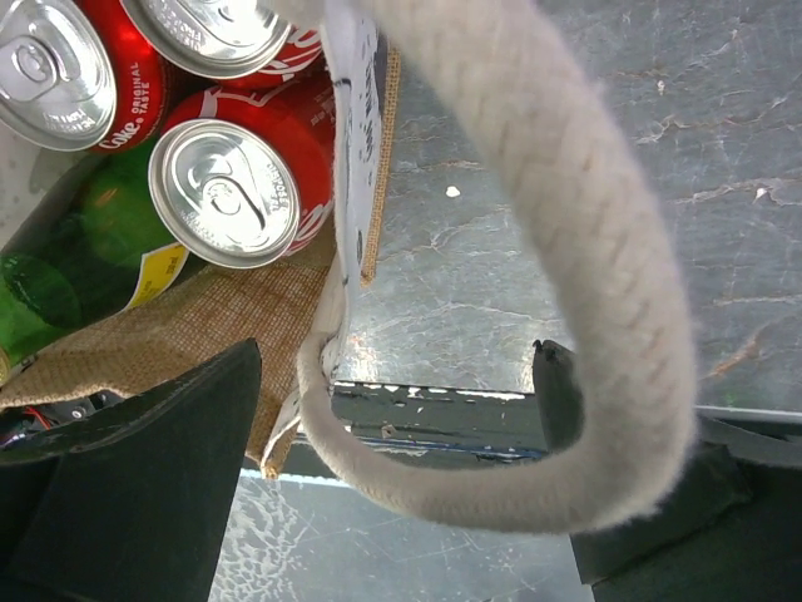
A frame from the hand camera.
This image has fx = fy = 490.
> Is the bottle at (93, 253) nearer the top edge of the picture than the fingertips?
yes
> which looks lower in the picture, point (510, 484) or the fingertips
point (510, 484)
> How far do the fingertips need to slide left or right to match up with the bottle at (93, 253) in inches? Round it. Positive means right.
-4
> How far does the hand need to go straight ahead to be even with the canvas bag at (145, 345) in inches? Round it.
1
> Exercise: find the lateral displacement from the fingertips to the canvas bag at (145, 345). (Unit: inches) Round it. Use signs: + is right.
-4
